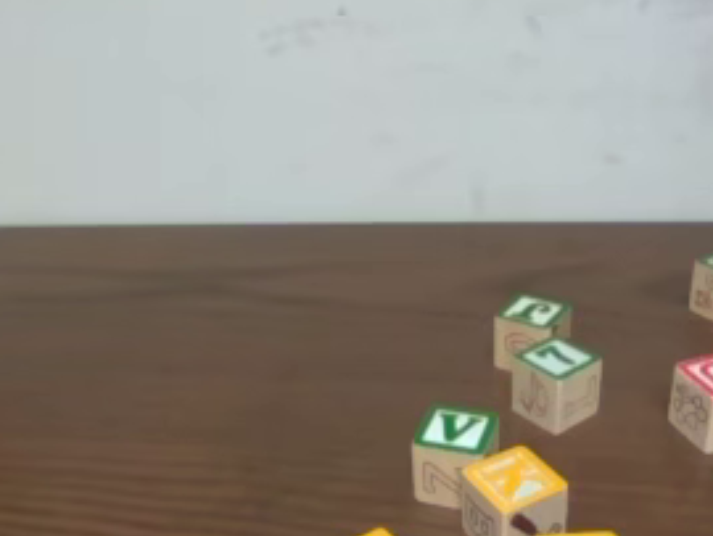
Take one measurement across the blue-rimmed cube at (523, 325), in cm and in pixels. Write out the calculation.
Actual size ≈ 4.0 cm
Edges: (495, 342), (564, 303)
Apparent size = √((564 − 495)² + (342 − 303)²) = 79 px
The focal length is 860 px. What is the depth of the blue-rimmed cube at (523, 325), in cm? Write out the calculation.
Depth = focal length × actual size / apparent size = 860 × 4.0 / 79 = 43.5 cm
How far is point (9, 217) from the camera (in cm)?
68.7
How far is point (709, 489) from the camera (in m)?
0.353
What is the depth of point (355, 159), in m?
0.606
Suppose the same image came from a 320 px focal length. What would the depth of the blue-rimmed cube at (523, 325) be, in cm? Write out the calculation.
Depth = focal length × actual size / apparent size = 320 × 4.0 / 79 = 16.2 cm
